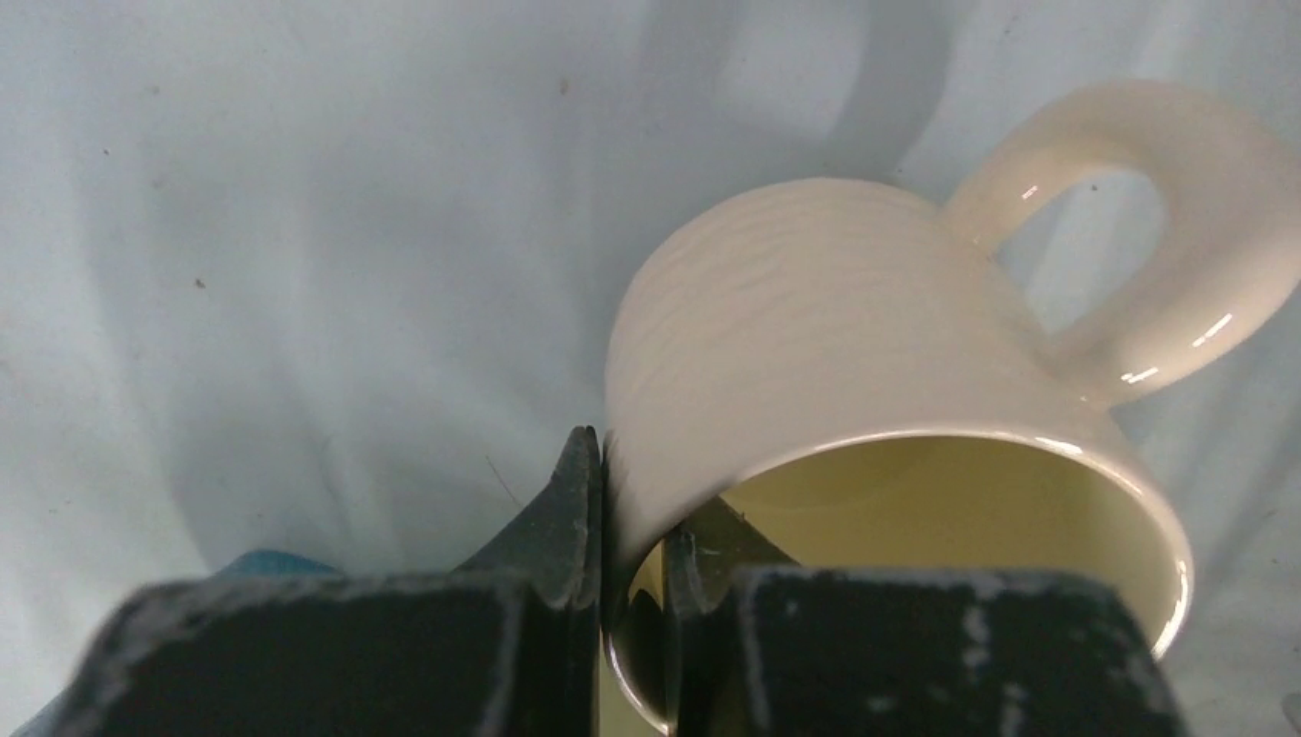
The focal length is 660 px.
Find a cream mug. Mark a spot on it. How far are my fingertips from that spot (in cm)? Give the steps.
Where the fingertips would meet: pixel (647, 449), depth ≈ 14.9 cm
Cream mug: pixel (847, 387), depth ≈ 8.7 cm
Ahead = object depth - fingertip depth = 8.7 - 14.9 = -6.2 cm
Right of the fingertips ≈ 2.7 cm
Down from the fingertips ≈ -1.6 cm
Total distance = sqrt(ahead^2 + right^2 + down^2) = sqrt((-6.2)^2 + 2.7^2 + (-1.6)^2) = 6.9 cm
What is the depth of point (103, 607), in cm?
24.2
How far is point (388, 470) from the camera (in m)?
0.206
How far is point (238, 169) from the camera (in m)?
0.165
